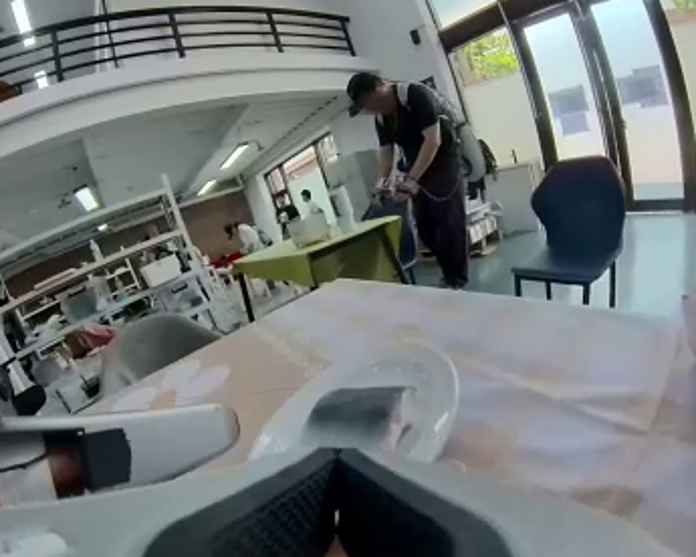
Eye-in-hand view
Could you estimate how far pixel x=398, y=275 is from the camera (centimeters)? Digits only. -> 172.4
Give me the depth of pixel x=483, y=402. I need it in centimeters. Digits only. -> 18.2
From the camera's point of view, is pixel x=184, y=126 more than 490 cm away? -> no
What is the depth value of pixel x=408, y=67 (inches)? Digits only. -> 144.0
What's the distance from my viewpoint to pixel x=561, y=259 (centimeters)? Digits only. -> 117.2
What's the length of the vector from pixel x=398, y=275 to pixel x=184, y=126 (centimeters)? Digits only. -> 325.8
